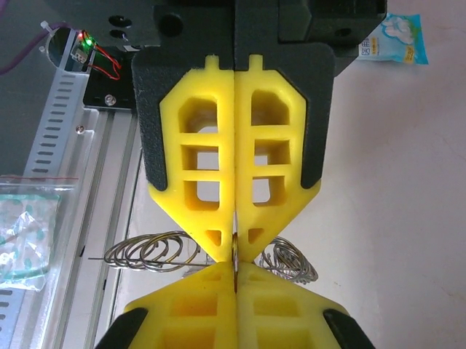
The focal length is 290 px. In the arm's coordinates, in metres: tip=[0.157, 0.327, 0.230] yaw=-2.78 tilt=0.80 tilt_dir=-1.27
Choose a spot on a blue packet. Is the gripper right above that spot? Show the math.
Blue packet: at (397, 40)
Where the gripper would land: (221, 273)
Gap right in the picture ≈ 0.231 m
Gap up in the picture ≈ 0.299 m
Picture right, in the arm's axes = (cos(yaw), sin(yaw)) = (cos(-2.78), sin(-2.78)) = (-0.935, -0.354)
Picture up, in the arm's axes = (-sin(yaw), cos(yaw)) = (0.354, -0.935)
Move = gap right × picture right + gap up × picture up = 0.231 × (-0.935, -0.354) + 0.299 × (0.354, -0.935) = (-0.110, -0.361) m
Goal = tip + move = (0.157, 0.327) + (-0.110, -0.361) = (0.047, -0.034) m
Length of the move = √((-0.110)² + (-0.361)²) = 0.377 m
Lined up (within 0.02 m)? 0.377 ≥ 0.02, so no
